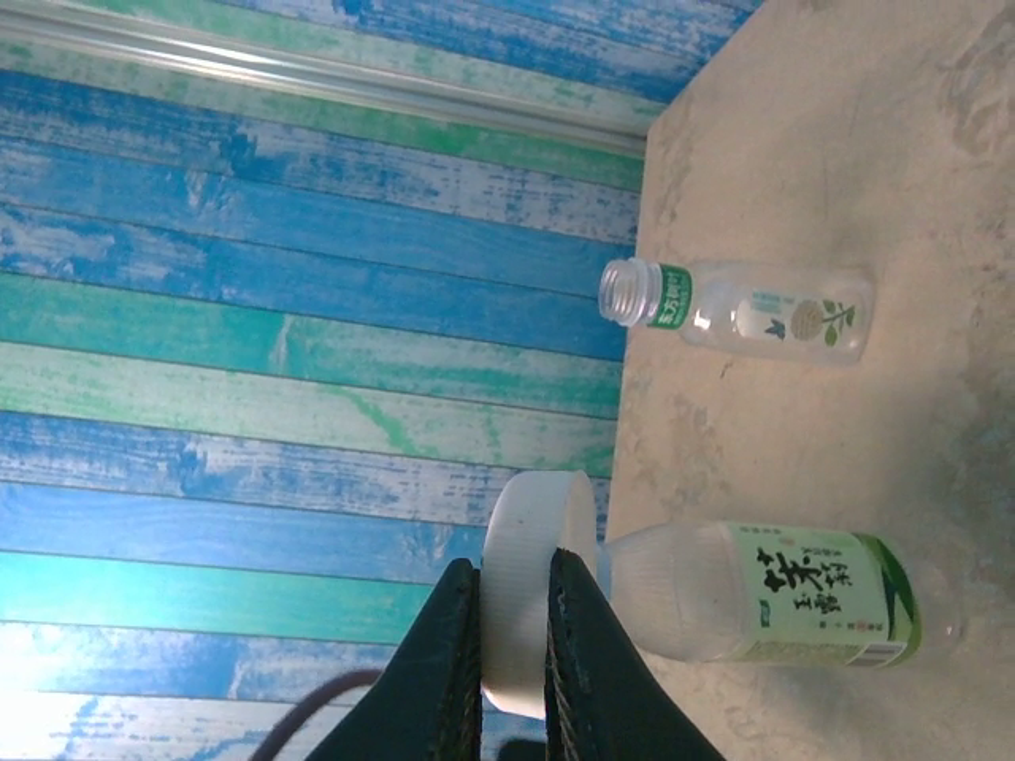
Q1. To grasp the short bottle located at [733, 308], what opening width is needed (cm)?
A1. 5.4 centimeters.

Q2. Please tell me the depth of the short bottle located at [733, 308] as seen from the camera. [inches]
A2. 14.3 inches.

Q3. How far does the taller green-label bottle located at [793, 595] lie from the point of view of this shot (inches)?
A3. 10.9 inches.

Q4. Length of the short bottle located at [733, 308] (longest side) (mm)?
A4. 167 millimeters.

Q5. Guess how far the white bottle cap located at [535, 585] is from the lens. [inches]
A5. 3.5 inches.

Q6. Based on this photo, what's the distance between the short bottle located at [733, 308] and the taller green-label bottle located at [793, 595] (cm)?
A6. 16.3 centimeters.

